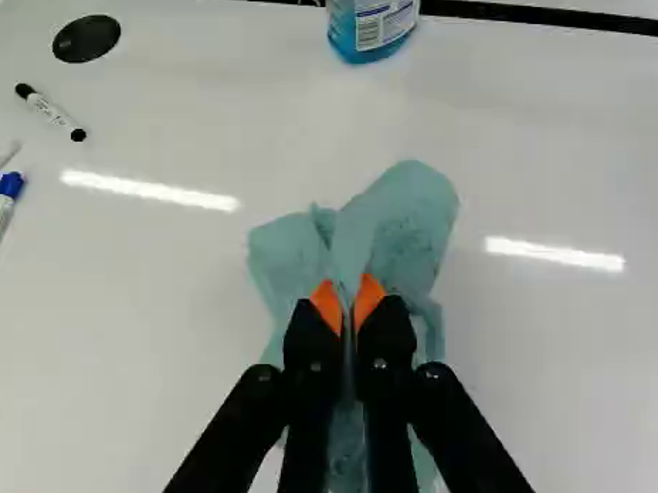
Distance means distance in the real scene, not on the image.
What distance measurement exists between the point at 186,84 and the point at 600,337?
0.51 meters

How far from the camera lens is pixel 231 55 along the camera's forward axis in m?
0.42

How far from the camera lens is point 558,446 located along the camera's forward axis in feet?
0.86

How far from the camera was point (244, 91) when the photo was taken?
40.3cm

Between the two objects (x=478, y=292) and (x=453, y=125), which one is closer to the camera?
(x=478, y=292)

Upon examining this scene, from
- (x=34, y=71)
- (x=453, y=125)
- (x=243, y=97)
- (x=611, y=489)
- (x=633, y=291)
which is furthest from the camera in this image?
(x=34, y=71)

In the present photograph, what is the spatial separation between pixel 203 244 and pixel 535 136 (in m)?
0.37

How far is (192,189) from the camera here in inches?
14.25

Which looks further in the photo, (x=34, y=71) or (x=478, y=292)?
(x=34, y=71)

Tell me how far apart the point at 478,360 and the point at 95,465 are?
321mm

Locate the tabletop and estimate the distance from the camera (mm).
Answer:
(163, 373), 302 mm

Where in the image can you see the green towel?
(396, 224)

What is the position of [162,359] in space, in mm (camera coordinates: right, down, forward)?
(-144, 97, 306)

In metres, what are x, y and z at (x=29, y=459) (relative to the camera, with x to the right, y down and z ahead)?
(-0.243, 0.173, 0.287)

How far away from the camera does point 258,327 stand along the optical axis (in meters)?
0.31

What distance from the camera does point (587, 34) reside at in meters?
0.40

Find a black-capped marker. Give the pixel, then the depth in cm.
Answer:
(53, 112), 39.3 cm

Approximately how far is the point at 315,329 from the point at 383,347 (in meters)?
0.03

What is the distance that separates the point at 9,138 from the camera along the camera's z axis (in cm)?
40.1

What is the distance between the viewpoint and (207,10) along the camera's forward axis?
0.45m
